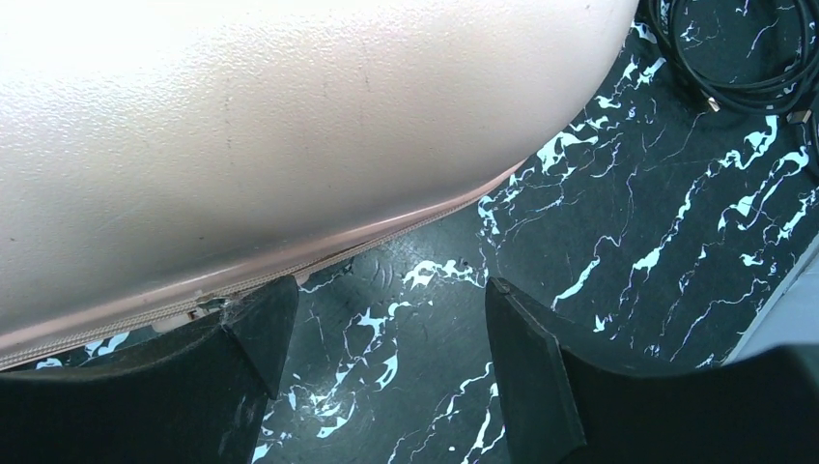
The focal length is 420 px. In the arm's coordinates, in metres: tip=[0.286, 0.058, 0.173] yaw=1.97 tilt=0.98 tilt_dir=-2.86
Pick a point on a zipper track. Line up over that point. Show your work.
Zipper track: at (342, 255)
Where the gripper would land: (360, 281)
Gap right in the picture: about -0.016 m
Gap up in the picture: about 0.012 m
Picture right, in the arm's axes = (cos(yaw), sin(yaw)) = (cos(1.97), sin(1.97)) = (-0.389, 0.921)
Picture up, in the arm's axes = (-sin(yaw), cos(yaw)) = (-0.921, -0.389)
Move = gap right * picture right + gap up * picture up = -0.016 * (-0.389, 0.921) + 0.012 * (-0.921, -0.389) = (-0.005, -0.019) m
Target = tip + move = (0.286, 0.058) + (-0.005, -0.019) = (0.281, 0.039) m
Length of the move = sqrt((-0.005)^2 + (-0.019)^2) = 0.01965 m
Lined up already (within 0.02 m)? 0.01965 < 0.02, so yes
